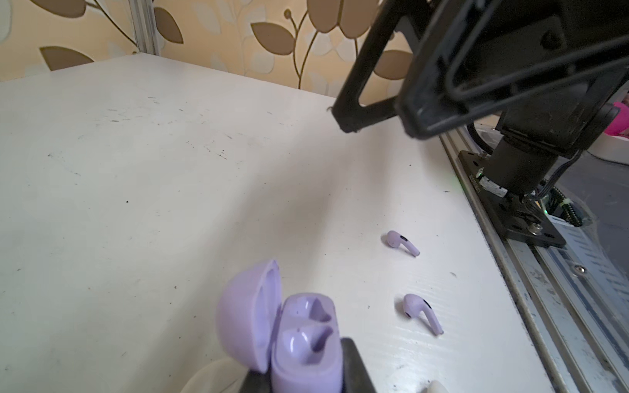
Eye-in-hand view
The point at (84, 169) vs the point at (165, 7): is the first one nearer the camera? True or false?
True.
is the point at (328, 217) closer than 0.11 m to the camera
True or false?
False.
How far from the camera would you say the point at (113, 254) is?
Around 0.190 m.
